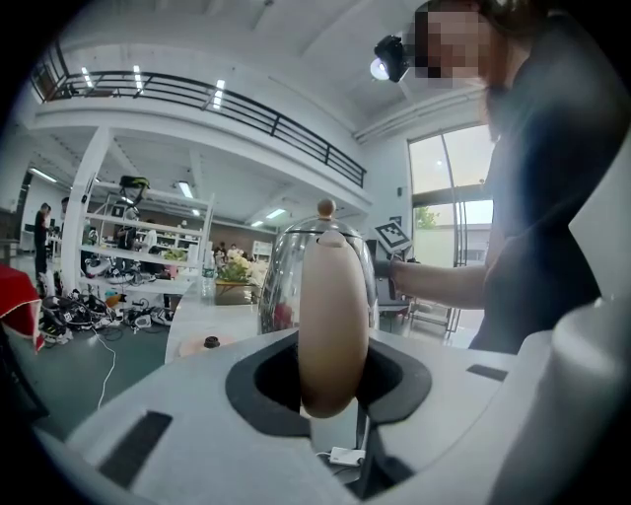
Seen from the camera, the spot at (400, 212) lies at a depth of 3.18 m.
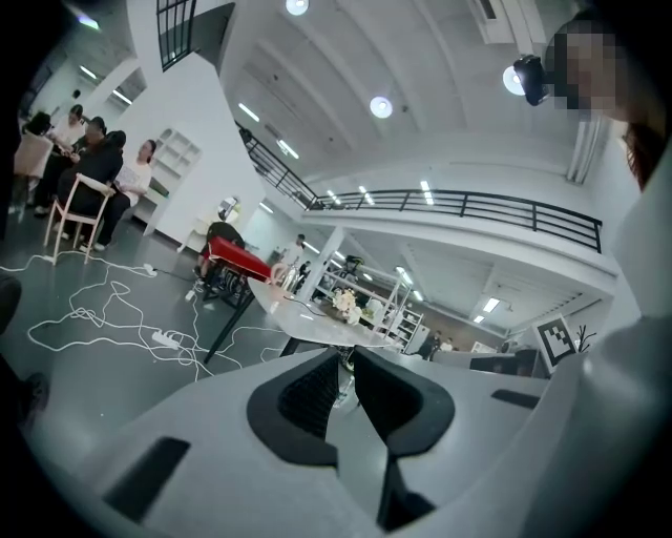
Seen from the camera, the spot at (255, 239) lies at a depth of 5.60 m.
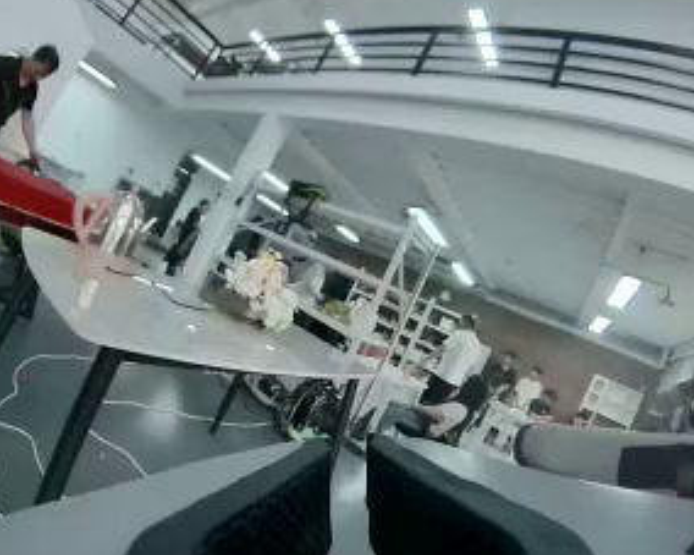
Seen from the camera, the spot at (316, 99) lies at a depth of 3.45 m.
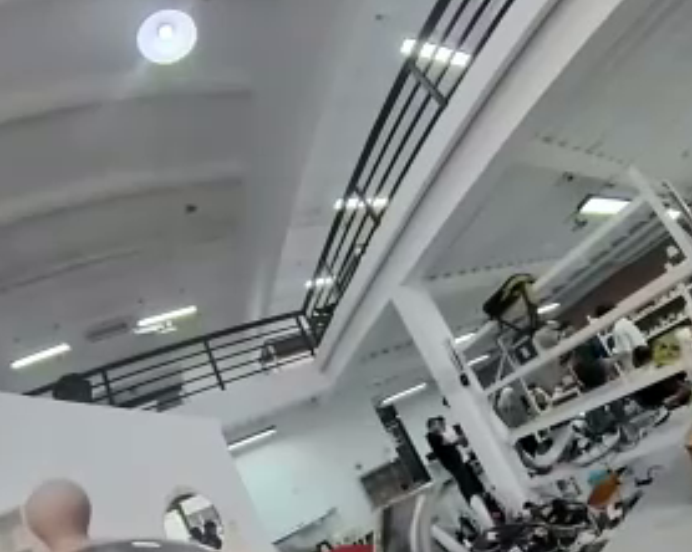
Seen from the camera, the spot at (399, 254) lies at a depth of 3.30 m.
